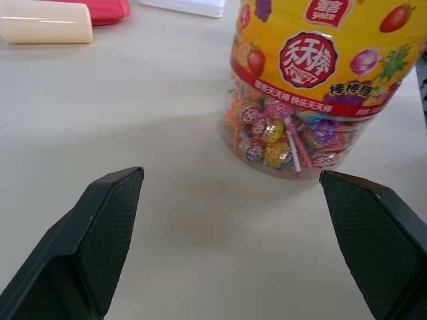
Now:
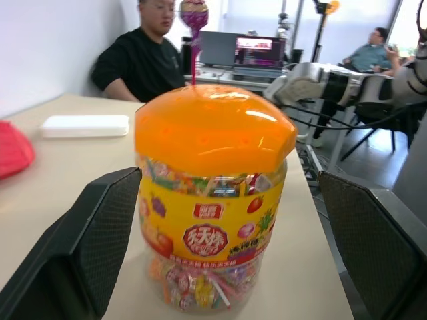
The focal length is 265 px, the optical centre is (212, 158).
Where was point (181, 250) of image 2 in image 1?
[272, 73]
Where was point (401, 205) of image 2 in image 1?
on the gripper
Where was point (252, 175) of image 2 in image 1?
out of view
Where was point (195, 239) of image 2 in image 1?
[294, 57]
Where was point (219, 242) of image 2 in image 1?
[322, 68]
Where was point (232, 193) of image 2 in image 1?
out of view
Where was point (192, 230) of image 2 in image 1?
[295, 41]
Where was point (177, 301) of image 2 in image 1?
[245, 148]
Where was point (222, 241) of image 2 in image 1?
[327, 67]
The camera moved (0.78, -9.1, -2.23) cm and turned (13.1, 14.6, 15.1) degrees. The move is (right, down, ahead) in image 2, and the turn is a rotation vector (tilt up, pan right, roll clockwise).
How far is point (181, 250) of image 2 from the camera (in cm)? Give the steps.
Match in image 1: (272, 73)
Lens distortion: small
With the camera's turn undone = (272, 73) rotated by (-13.1, -14.6, -15.1) degrees = (188, 134)
Disparity in y = 134 - 250 = -116 px
Pixels from centre = 134 - 158 = -24 px
Depth = (focal length × move down - pixels from centre × move ahead) / disparity = (265 × (-9.1) - (-24) × (-2.23)) / (-116) = (-2411.5 - 53.52) / (-116) = -2465.02 / (-116) = 21.3 cm
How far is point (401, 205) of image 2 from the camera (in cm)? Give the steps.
Match in image 1: it moves with the camera, so can't triangulate
Depth ≈ 6.7 cm
